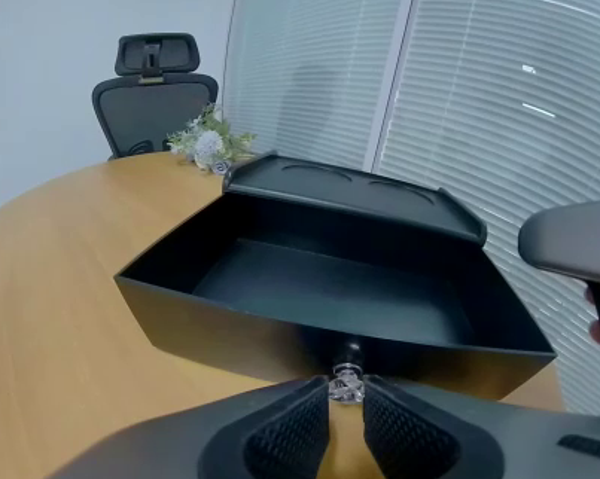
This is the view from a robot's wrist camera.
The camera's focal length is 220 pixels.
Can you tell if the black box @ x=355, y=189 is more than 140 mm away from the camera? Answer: yes
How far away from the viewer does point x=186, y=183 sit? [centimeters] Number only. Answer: 41
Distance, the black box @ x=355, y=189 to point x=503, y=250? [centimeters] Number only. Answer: 49
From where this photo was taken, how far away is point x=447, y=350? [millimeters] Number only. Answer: 85
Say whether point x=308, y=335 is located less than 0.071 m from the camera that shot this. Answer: no
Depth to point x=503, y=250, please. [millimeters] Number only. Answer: 410
